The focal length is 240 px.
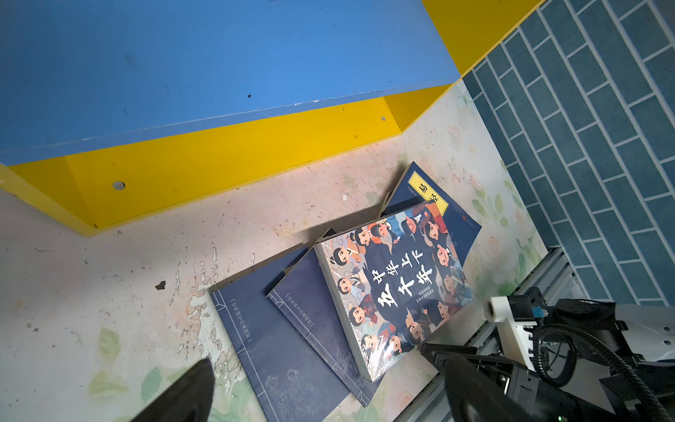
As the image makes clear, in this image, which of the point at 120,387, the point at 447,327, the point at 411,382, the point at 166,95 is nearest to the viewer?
the point at 166,95

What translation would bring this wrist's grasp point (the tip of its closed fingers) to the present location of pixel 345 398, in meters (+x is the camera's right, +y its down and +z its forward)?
(0.022, 0.147, 0.207)

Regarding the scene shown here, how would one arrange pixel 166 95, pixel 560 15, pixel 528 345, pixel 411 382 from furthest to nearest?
pixel 560 15 > pixel 411 382 > pixel 528 345 > pixel 166 95

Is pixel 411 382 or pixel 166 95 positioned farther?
pixel 411 382

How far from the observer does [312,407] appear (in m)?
0.282

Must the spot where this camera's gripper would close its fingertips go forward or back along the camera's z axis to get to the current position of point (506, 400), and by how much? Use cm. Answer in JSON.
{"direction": "back", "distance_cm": 2.5}

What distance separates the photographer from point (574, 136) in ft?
1.869

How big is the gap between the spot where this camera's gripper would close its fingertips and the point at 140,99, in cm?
19.7

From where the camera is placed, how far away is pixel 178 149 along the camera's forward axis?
29.0 centimetres

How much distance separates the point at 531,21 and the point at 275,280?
0.812m

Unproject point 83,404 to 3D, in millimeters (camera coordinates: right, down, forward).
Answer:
(-220, 145, 211)

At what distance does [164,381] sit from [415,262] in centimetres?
33.0

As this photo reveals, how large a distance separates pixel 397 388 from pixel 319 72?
0.392m

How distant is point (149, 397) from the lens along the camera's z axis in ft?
0.757

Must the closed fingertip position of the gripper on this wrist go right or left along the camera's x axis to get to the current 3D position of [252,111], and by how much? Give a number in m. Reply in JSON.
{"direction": "left", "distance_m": 0.062}

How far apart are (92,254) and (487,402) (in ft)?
1.098

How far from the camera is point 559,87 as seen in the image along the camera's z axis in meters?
0.566

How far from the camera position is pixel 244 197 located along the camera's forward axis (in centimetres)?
31.9

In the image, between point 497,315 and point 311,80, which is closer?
point 311,80

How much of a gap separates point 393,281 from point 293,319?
144 mm

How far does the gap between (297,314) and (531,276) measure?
587 mm

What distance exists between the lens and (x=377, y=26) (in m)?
0.299

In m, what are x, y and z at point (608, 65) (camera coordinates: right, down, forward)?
(0.587, -0.326, 0.501)

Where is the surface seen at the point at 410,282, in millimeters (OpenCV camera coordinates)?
(119, 71, 343)

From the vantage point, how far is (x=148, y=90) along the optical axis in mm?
165

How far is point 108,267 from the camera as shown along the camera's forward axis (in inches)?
9.57

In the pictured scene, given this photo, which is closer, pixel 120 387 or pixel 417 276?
pixel 120 387
